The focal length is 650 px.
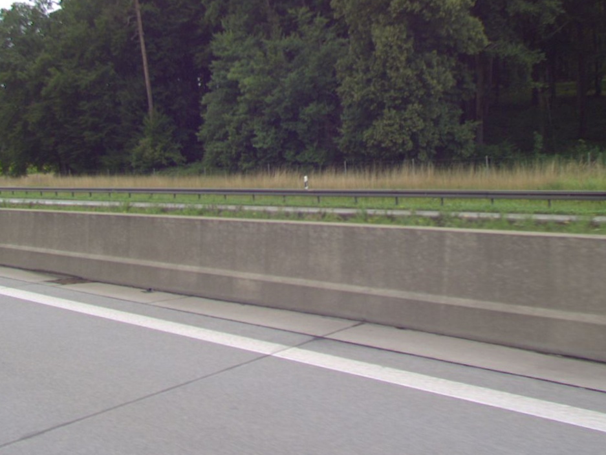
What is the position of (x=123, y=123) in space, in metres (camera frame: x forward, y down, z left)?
(73.83, -11.82, 21.14)

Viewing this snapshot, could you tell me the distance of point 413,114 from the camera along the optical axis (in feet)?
128

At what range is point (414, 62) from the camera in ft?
130

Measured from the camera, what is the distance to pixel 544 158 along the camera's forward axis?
152 ft

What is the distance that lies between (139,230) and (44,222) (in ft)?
8.05

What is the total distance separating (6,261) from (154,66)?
6603 cm

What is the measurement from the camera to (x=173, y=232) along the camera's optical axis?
849cm

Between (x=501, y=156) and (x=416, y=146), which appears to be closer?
(x=416, y=146)

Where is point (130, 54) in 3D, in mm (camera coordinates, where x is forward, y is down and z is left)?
(73801, -19878, 20456)

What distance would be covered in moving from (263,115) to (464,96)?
47.7 ft

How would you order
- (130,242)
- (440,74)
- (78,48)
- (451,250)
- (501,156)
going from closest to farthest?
1. (451,250)
2. (130,242)
3. (440,74)
4. (501,156)
5. (78,48)

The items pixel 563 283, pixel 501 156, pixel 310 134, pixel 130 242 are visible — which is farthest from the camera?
pixel 501 156

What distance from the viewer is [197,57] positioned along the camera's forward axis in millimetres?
76397

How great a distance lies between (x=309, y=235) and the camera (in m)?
7.07

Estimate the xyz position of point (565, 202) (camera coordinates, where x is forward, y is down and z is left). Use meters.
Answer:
(25.45, -0.97, -10.05)

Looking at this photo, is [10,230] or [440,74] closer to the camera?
[10,230]

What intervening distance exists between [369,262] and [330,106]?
4028 cm

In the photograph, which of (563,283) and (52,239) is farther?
(52,239)

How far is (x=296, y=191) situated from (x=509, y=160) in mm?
25405

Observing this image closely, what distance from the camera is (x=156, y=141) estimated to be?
7067 centimetres

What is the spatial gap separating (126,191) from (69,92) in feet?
120

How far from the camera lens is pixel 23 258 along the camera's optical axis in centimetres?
1066

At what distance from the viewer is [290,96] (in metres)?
45.0
